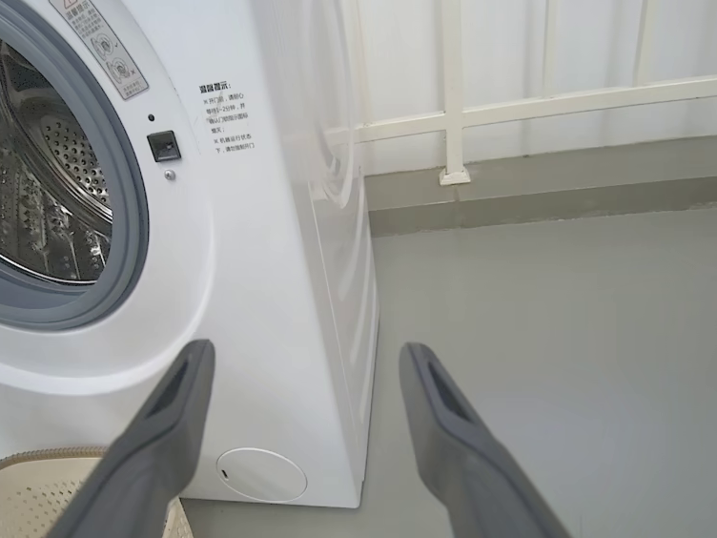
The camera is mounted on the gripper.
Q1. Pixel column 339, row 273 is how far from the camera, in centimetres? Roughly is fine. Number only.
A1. 50

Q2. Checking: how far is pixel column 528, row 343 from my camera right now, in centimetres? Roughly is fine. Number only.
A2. 79

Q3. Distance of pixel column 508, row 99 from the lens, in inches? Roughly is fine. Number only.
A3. 44

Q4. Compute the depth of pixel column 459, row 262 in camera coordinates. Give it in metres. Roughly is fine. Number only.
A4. 1.02

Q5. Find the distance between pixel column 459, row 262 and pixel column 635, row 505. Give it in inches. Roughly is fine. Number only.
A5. 22

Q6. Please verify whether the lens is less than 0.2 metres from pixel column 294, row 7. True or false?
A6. False

